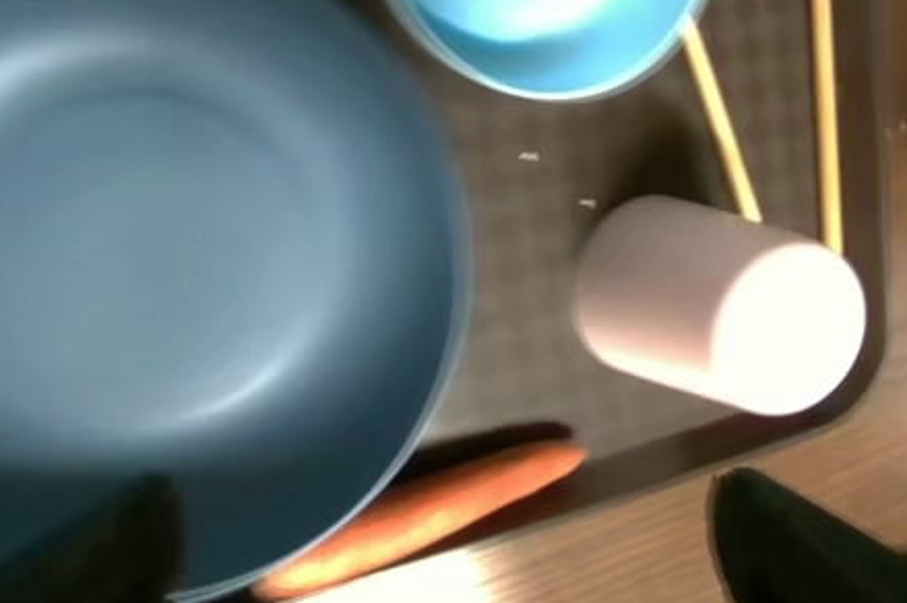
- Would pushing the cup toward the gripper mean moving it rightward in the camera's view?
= no
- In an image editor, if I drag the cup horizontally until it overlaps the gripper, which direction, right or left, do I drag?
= left
